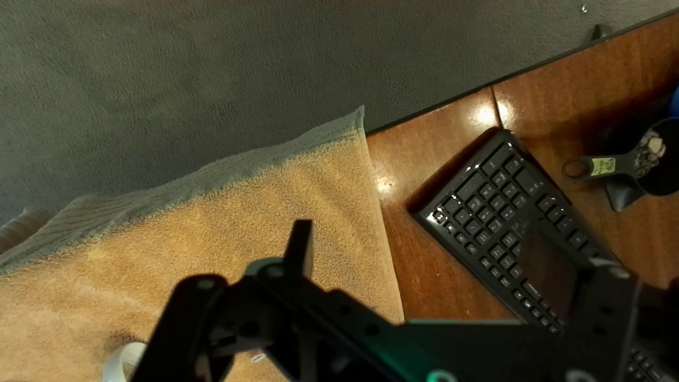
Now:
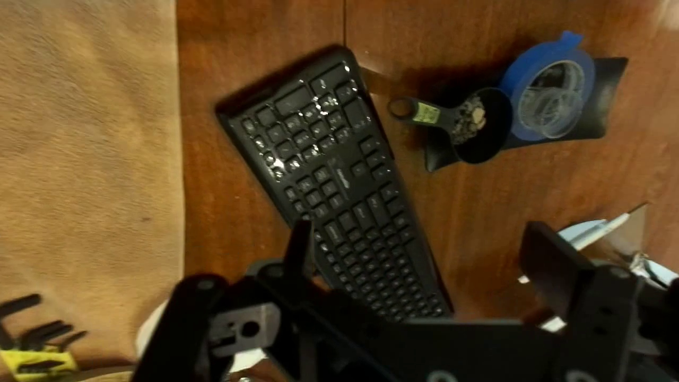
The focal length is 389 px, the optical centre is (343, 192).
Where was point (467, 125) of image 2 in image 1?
[646, 157]
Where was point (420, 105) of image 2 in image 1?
[594, 160]
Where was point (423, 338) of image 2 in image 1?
on the gripper
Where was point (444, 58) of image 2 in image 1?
[600, 103]
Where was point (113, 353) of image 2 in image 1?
out of view
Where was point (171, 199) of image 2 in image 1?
[388, 288]
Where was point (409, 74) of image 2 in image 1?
[568, 128]
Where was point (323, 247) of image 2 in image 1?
[526, 303]
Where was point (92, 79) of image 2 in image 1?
[323, 214]
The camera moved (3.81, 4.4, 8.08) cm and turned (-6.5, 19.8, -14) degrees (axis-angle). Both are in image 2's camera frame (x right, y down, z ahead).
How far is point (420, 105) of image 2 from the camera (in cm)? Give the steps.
In image 1: (594, 160)
Lens distortion: small
Without the rotation = (594, 160) rotated by (6.5, -19.8, 14) degrees = (440, 161)
Disparity in y = 161 - 105 = 56 px
Pixels from centre = 161 - 192 = -31 px
Depth = (focal length * move down - pixels from centre * move ahead) / disparity = (389 * 4.4 - (-31) * 8.08) / 56 = (1711.6 - (-250.48)) / 56 = 1962.08 / 56 = 35.0 cm
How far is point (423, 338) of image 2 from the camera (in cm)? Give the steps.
In image 1: it moves with the camera, so can't triangulate
Depth ≈ 8.3 cm
